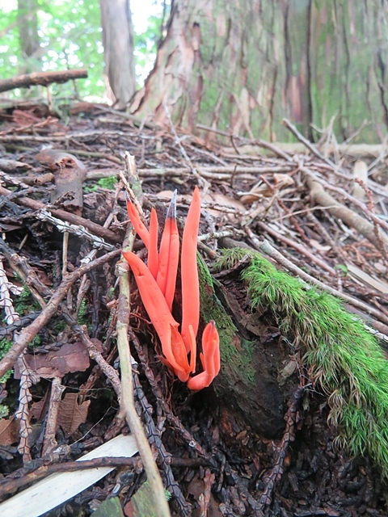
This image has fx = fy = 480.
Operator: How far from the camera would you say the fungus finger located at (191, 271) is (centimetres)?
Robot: Approximately 26 centimetres.
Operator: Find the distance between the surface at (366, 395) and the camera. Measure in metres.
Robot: I'd estimate 0.25 metres.
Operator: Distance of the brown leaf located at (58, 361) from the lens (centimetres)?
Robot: 27 centimetres or so.
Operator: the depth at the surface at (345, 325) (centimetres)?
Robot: Estimated at 28 centimetres.
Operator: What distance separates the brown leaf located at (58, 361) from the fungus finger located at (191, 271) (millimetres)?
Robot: Around 93 millimetres, point to point.
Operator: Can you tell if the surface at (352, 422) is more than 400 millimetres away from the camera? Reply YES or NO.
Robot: NO
